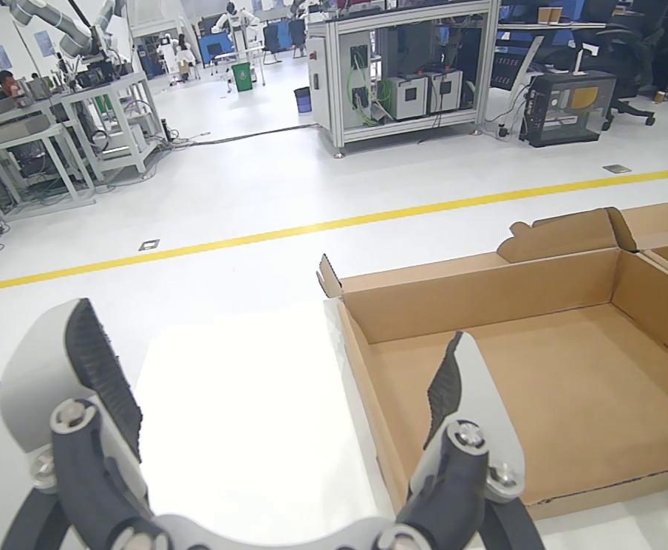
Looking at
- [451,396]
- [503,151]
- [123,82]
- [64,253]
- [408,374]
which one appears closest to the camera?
[451,396]

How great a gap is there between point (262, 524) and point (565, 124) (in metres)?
3.337

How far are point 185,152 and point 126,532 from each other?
418.8 centimetres

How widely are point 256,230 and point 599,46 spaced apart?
10.929ft

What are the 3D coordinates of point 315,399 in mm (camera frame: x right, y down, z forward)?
(-18, 129, 361)

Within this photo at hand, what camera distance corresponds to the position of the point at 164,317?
5.108 ft

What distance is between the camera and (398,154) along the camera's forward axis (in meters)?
2.909

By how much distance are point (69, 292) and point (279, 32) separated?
5.848 metres

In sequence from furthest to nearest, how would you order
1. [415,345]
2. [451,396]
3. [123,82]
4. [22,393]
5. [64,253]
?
[123,82], [64,253], [415,345], [451,396], [22,393]

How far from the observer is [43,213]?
281.1 cm

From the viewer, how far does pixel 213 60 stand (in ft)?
20.660

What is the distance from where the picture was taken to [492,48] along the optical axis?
9.527 ft

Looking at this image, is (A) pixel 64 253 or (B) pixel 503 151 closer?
(A) pixel 64 253

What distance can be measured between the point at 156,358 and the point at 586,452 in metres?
0.446

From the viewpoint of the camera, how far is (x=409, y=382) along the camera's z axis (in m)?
0.362

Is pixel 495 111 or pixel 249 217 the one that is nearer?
pixel 249 217

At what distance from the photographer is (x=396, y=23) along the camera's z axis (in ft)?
8.931

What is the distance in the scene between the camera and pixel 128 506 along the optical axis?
0.057 m

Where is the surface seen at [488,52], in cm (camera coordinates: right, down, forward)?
(112.1, -162.9, 291.4)

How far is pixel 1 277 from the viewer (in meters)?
2.003

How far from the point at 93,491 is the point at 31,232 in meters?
3.468

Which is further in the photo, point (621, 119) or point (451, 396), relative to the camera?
point (621, 119)

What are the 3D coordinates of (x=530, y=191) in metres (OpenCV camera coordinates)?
(1.113, -0.470, 2.256)
